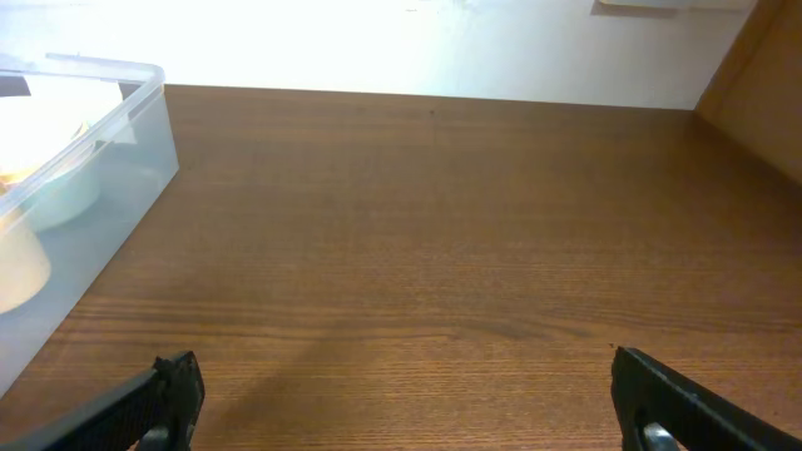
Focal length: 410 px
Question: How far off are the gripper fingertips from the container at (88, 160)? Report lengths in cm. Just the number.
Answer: 28

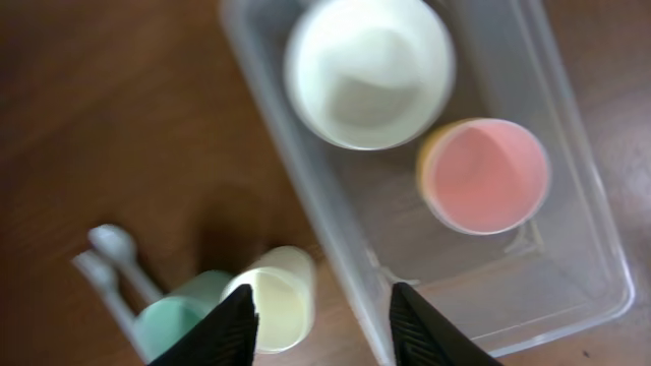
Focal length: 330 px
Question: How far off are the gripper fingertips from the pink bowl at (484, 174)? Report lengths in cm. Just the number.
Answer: 17

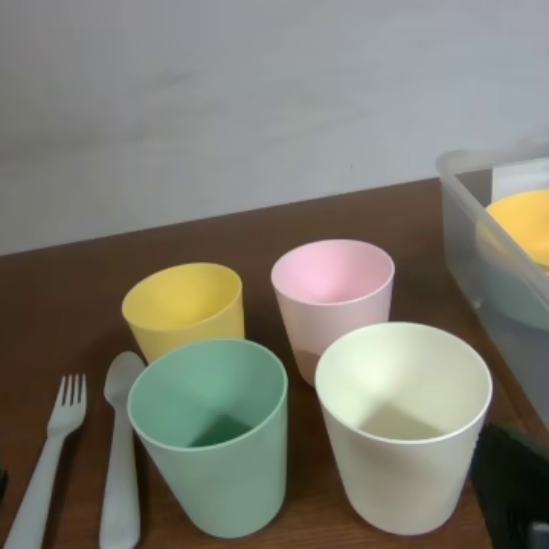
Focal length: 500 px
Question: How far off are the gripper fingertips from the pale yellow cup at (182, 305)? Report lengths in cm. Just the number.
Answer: 26

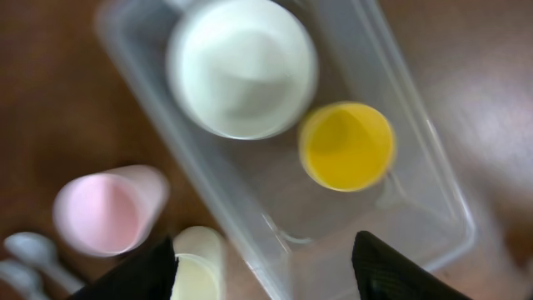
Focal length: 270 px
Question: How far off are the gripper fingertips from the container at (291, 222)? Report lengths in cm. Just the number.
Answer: 25

